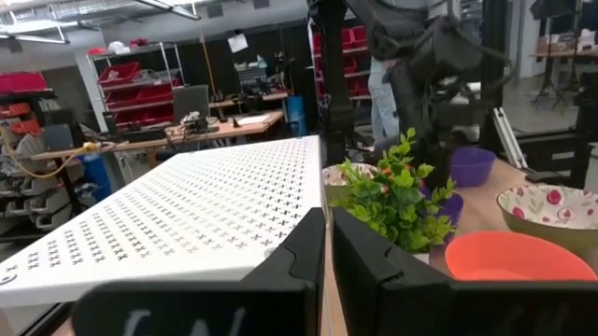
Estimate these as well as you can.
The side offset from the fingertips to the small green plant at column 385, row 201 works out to 2.6 in right.
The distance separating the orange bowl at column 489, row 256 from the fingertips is 12.9 in.
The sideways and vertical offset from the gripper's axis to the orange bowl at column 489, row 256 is 8.2 in right and 6.2 in down.
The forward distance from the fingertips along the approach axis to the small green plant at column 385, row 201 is 6.1 in.
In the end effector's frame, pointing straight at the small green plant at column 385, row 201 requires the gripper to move down.
